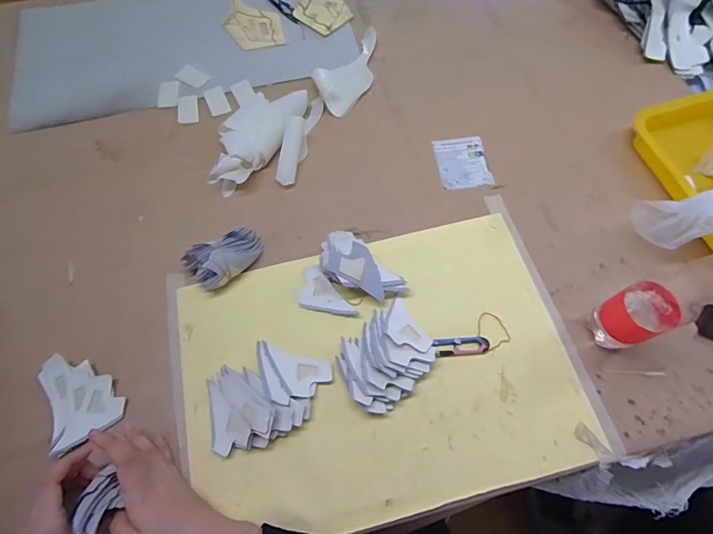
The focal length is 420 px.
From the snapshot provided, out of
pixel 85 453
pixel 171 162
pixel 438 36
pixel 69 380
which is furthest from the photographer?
pixel 438 36

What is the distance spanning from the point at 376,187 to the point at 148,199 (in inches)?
12.49

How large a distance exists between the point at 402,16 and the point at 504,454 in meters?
0.70

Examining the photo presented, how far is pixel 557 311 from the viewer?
0.51 metres

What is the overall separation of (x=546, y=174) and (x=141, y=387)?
591 millimetres

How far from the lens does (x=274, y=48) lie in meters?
0.72

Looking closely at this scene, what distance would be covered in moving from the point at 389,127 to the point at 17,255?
0.53 m

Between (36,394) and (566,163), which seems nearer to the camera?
(36,394)

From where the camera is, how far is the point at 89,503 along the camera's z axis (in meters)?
0.39

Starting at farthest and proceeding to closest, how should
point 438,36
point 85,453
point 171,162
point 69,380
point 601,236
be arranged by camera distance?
point 438,36, point 171,162, point 601,236, point 69,380, point 85,453

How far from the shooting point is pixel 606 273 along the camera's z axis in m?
0.54

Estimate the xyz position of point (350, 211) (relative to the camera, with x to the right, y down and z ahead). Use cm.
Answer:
(-0.8, -7.7, 58.1)

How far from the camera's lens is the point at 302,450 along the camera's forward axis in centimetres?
45.9

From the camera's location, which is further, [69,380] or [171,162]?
[171,162]

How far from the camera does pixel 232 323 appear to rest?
0.52 meters

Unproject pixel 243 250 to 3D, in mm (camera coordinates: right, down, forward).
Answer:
(-141, -20, 526)

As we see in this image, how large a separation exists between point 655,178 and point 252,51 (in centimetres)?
65.1

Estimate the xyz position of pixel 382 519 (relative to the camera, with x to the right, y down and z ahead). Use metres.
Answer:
(0.027, 0.256, 0.429)

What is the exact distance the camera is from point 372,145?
628mm

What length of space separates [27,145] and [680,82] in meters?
1.00

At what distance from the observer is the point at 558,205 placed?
0.58 metres

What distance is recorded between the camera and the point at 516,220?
1.874 ft
